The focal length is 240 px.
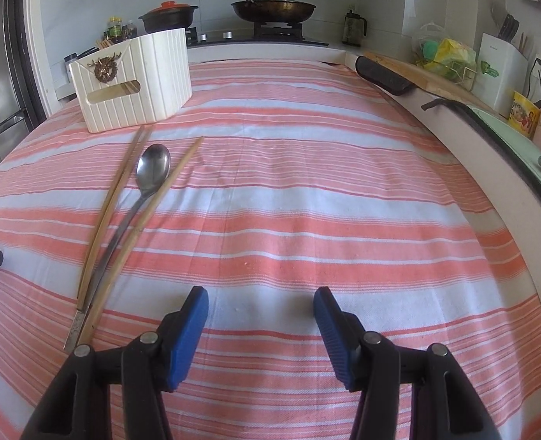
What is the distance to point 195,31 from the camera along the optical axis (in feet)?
2.520

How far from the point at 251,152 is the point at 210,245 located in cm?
10.8

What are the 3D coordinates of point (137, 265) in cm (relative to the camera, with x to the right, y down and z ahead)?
(-8.4, 2.8, 13.2)

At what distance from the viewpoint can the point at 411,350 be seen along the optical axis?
0.223 ft

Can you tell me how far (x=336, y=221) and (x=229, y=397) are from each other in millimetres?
125

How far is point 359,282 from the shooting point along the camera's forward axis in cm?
12.9

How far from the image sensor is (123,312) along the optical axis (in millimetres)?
110

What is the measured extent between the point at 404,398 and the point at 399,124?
1.108 feet

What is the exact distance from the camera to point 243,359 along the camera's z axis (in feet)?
0.323

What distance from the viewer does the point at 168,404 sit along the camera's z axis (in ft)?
0.259

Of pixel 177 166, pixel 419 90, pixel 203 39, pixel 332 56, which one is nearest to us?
pixel 177 166

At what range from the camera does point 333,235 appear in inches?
5.94

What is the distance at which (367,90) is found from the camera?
410mm

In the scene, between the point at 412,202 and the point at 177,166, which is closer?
the point at 412,202

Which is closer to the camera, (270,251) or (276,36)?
(270,251)

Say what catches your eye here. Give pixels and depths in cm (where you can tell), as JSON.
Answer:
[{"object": "cutting board", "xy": [416, 71]}, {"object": "pan", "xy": [274, 7]}, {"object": "black pot", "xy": [169, 17]}, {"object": "spoon", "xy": [147, 184], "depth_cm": 17.8}]

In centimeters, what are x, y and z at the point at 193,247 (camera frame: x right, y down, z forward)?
(-4.8, 1.7, 14.4)

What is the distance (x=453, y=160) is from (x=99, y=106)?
0.486 metres
